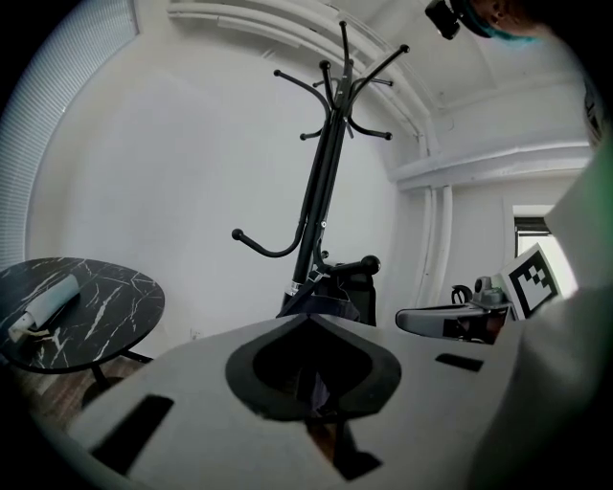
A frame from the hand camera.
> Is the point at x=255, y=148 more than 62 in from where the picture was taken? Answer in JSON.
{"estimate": false}
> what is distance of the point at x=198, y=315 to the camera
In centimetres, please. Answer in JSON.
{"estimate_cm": 68.0}
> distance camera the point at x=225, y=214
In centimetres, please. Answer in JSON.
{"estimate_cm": 73.5}
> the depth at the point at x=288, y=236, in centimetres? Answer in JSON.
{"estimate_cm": 89.9}
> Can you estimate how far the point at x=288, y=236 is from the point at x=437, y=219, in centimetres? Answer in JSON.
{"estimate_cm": 141.0}
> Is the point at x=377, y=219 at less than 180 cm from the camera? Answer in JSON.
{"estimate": true}
